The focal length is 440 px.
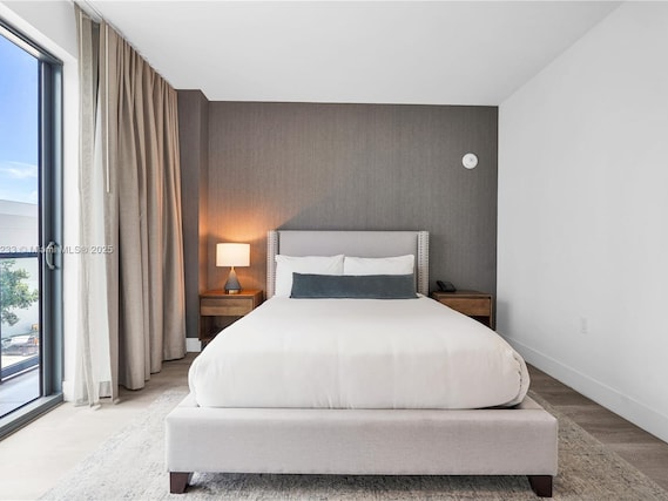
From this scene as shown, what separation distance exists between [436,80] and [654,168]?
1993 millimetres

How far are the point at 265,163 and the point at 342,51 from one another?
1.56 metres

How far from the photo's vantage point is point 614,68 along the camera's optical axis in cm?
283

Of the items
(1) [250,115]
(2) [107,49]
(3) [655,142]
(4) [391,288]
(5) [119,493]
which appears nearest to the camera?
(5) [119,493]

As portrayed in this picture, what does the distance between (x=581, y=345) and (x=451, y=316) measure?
4.14 ft

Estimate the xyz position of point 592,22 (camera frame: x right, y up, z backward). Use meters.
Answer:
(1.73, 1.52, -2.95)

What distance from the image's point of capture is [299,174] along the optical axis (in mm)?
4582

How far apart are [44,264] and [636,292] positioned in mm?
3701

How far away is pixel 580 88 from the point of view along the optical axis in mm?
3189

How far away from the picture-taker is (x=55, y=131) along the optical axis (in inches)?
117

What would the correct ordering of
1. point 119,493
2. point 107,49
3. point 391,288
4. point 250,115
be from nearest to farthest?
point 119,493, point 107,49, point 391,288, point 250,115

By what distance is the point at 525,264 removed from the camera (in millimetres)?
4046

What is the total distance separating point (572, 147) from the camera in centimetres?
329

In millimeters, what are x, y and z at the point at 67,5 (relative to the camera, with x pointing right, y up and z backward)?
(-1680, 1547, -2815)

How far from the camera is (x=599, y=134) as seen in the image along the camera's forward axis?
9.78 ft

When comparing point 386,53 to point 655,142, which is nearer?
point 655,142

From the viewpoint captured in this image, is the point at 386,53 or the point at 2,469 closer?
the point at 2,469

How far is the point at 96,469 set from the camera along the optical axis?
6.81 feet

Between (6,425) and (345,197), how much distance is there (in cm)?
325

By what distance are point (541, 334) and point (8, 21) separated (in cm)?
428

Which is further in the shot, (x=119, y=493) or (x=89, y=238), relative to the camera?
(x=89, y=238)

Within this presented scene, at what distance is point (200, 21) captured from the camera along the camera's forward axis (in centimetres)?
296

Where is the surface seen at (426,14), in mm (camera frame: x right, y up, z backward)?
(594, 1512, -2838)
